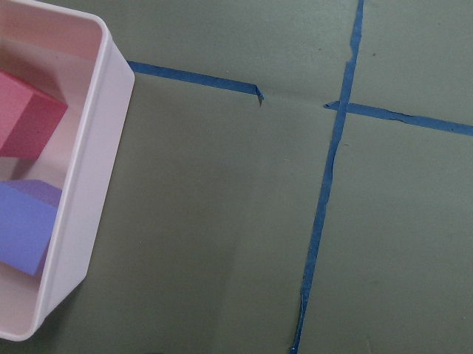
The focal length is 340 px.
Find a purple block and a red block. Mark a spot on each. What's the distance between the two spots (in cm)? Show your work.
Purple block: at (28, 202), depth ~ 28.8 cm
Red block: at (32, 113), depth ~ 29.9 cm
Difference in the image plane ~ 7.7 cm
Depth difference = 29.9 - 28.8 = 1.1 cm
Distance = sqrt(difference in the image plane**2 + depth difference**2) = sqrt(7.7**2 + 1.1**2) = 7.8 cm
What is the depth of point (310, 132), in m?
0.348
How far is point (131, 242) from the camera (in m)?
0.350
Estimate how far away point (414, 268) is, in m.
0.350
